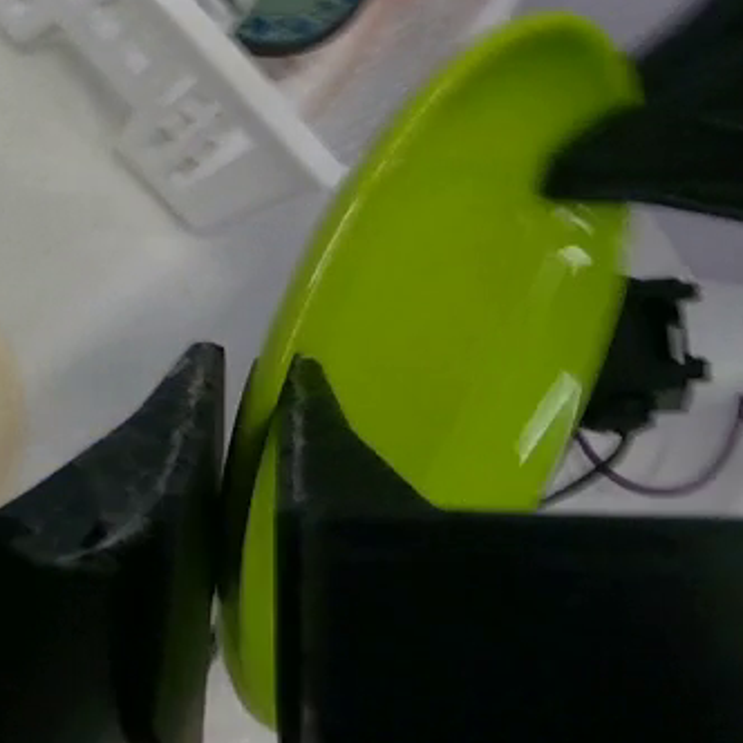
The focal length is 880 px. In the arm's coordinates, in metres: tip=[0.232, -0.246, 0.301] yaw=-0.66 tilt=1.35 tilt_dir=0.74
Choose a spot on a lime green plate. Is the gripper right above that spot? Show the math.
Lime green plate: pixel (453, 298)
Going straight down, the gripper lands at: (250, 372)
Error right in the image ≈ 0.062 m
Error up in the image ≈ 0.032 m
Image right, in the arm's axes = (cos(yaw), sin(yaw)) = (cos(-0.66), sin(-0.66)) = (0.790, -0.613)
Image up, in the arm's axes = (-sin(yaw), cos(yaw)) = (0.613, 0.790)
Move = error right × image right + error up × image up = 0.062 × (0.790, -0.613) + 0.032 × (0.613, 0.790) = (0.069, -0.013) m
Target = tip + move = (0.232, -0.246) + (0.069, -0.013) = (0.301, -0.259) m
Distance to move = √(0.069² + (-0.013)²) = 0.070 m
Lined up (within 0.02 m)? 0.070 ≥ 0.02, so no
